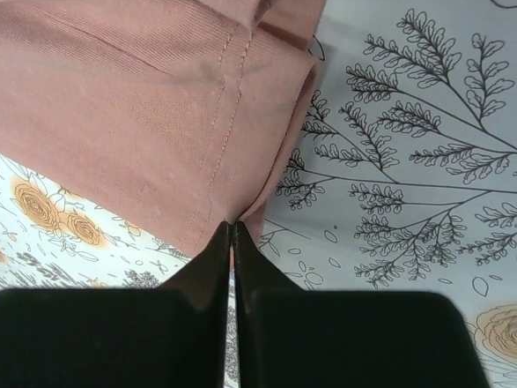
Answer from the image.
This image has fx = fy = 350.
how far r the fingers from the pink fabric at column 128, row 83 74 mm
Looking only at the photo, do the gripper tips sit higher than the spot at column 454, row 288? yes
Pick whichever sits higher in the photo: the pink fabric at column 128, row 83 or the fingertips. the pink fabric at column 128, row 83
